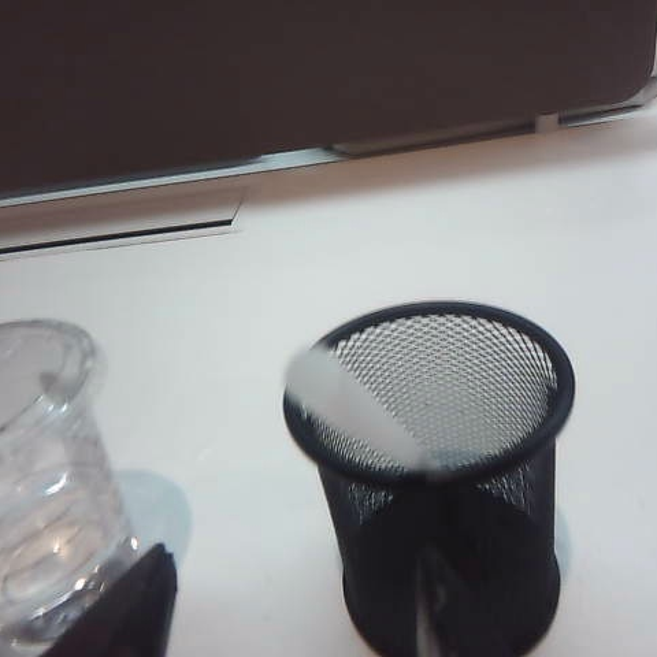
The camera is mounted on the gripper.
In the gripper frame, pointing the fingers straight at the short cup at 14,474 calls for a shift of 0.097 m left and 0.057 m down.
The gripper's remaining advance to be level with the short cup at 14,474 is 0.075 m.
